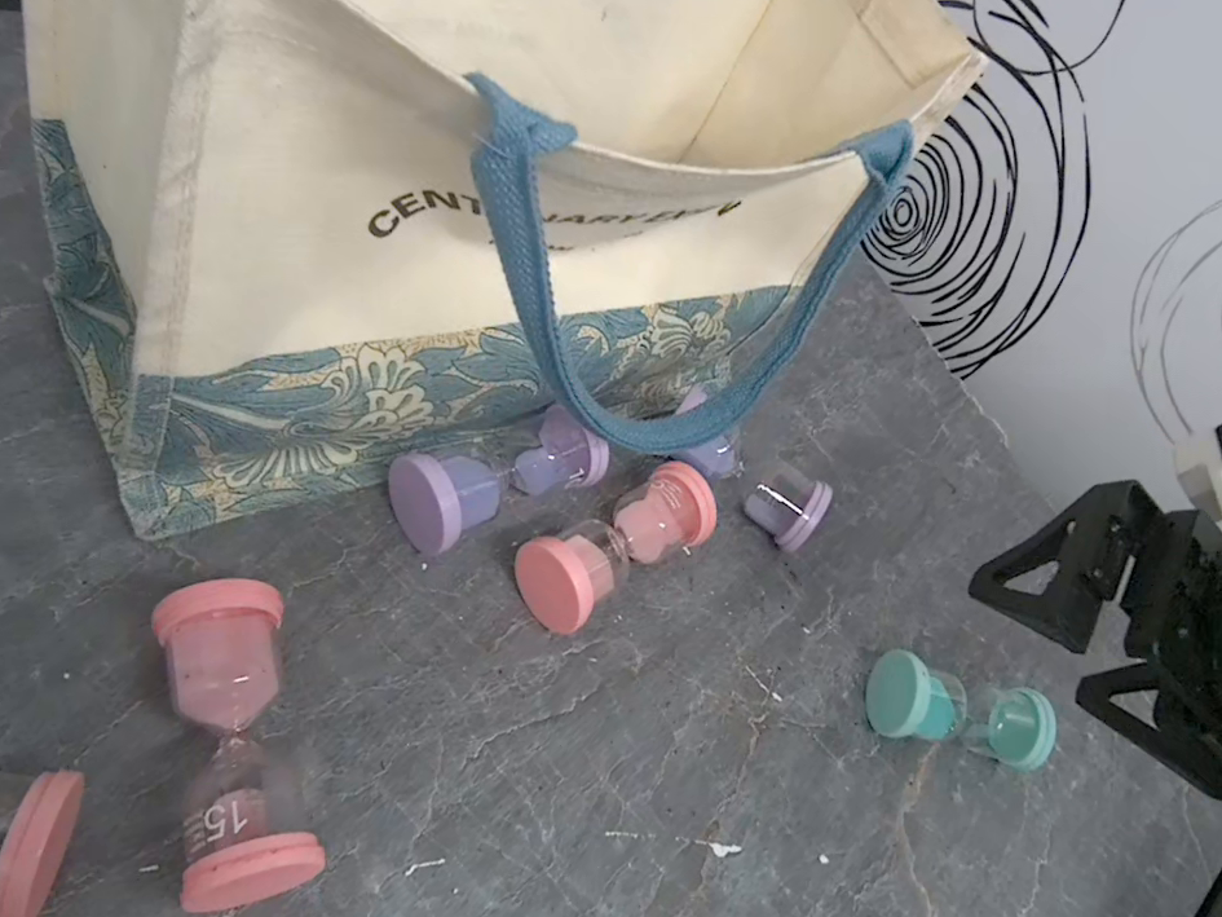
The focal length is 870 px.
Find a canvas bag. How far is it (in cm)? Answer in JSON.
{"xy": [420, 64], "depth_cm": 21.6}
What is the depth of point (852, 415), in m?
0.611
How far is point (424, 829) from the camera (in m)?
0.340
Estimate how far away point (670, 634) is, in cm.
44.3
